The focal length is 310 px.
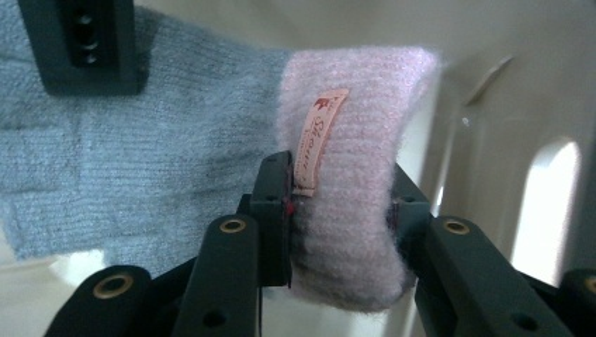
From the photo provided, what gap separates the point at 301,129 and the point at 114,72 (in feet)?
0.213

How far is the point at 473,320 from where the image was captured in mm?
50

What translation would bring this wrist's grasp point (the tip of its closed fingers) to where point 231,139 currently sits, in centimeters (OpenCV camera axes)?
(-3.7, -1.8, 1.0)

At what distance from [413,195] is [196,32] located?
11.2cm

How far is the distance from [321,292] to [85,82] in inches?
3.94

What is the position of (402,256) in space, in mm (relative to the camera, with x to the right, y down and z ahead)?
(28, 23, 79)

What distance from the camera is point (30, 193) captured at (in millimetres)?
100

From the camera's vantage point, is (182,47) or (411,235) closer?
(411,235)

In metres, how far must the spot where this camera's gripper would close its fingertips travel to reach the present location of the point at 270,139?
0.031

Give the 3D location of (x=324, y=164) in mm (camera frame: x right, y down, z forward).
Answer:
(8, -1, 91)

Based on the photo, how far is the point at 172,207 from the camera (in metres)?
0.115

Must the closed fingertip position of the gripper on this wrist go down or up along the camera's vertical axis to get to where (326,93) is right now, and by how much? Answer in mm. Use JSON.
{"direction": "up", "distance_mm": 31}

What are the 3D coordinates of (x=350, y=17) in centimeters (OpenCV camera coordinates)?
(3.2, -8.8, 17.7)

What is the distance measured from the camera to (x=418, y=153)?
0.156 metres

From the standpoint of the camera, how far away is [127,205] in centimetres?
10.8

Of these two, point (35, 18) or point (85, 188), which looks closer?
point (35, 18)

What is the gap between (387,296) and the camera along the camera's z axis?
0.259 feet

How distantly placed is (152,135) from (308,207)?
72mm

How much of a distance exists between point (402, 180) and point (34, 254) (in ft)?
0.418

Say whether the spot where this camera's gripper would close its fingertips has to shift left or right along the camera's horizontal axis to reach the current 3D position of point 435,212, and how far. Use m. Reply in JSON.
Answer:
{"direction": "right", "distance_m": 0.058}

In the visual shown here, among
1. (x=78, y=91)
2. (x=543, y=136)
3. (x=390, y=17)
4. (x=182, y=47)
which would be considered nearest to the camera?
(x=78, y=91)

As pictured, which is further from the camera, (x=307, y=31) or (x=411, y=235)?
(x=307, y=31)

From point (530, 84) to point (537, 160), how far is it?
0.038 meters

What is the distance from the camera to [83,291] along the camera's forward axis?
0.054m

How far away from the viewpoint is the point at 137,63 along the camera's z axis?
11.1 cm

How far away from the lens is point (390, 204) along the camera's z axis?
8.1 cm

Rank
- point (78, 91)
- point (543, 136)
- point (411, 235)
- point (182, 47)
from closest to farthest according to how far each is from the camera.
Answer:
1. point (411, 235)
2. point (78, 91)
3. point (182, 47)
4. point (543, 136)
